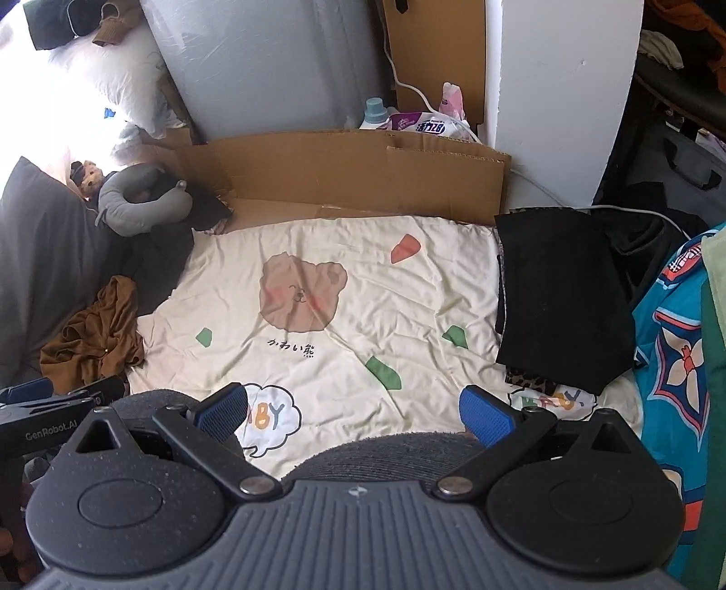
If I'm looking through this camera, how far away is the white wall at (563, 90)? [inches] around 15.9 in
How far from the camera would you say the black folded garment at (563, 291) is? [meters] around 0.496 m
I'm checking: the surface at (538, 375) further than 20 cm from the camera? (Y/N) Y
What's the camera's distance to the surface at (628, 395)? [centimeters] around 45.0 cm
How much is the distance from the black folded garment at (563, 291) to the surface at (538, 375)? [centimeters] around 14.9 cm
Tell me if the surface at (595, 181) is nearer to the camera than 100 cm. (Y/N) Y
